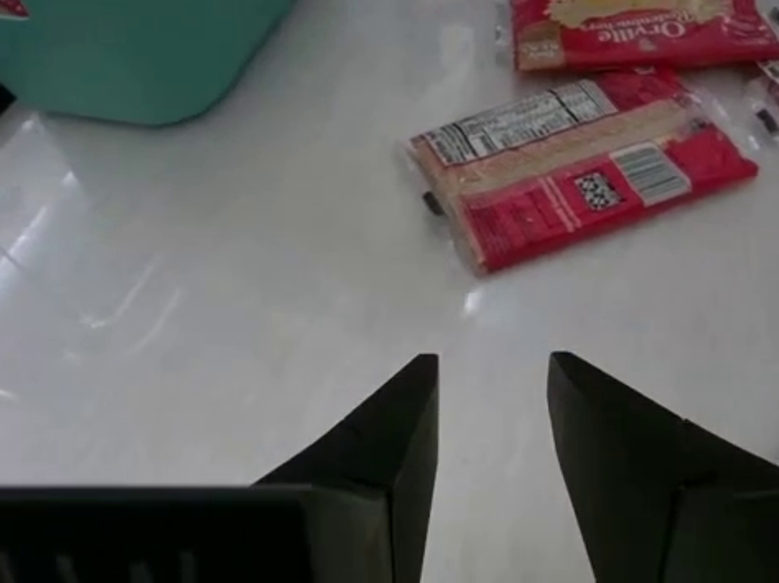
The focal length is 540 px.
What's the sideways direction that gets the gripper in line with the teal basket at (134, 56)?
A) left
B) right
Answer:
A)
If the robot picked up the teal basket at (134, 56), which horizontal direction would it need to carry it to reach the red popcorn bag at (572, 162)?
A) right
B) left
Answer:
A)
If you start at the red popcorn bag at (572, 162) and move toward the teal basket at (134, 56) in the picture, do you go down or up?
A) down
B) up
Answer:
B)
